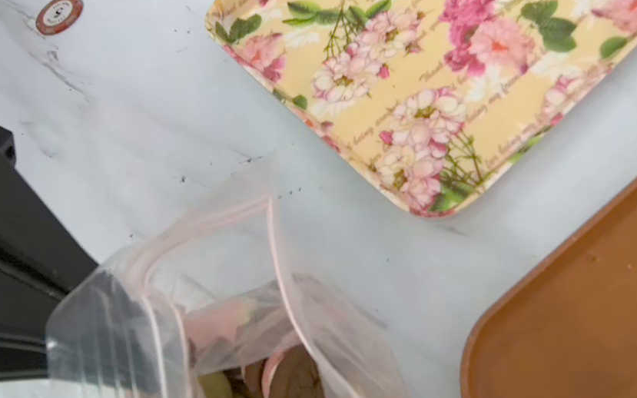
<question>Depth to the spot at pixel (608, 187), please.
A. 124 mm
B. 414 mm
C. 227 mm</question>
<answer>C. 227 mm</answer>
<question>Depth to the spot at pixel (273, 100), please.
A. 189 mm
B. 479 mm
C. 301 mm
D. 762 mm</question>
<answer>C. 301 mm</answer>
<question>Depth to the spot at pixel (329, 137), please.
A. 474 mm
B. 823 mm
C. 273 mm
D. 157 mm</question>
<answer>C. 273 mm</answer>
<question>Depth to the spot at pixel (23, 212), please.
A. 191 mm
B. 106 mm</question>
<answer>B. 106 mm</answer>
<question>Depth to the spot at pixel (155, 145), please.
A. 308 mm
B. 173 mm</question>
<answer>A. 308 mm</answer>
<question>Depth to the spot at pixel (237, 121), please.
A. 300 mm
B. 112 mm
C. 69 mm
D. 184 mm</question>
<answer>A. 300 mm</answer>
